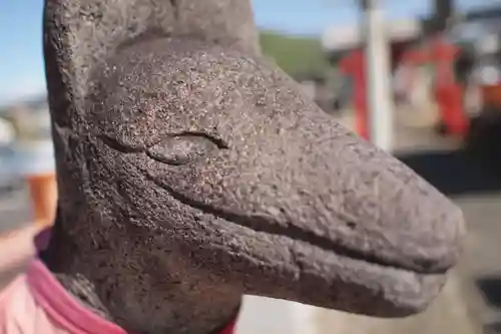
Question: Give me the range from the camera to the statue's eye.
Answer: around 47.1 centimeters

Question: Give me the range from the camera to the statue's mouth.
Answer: around 45.4 centimeters

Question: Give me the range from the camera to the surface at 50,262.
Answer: around 53.6 centimeters

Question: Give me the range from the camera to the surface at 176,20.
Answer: around 52.1 centimeters

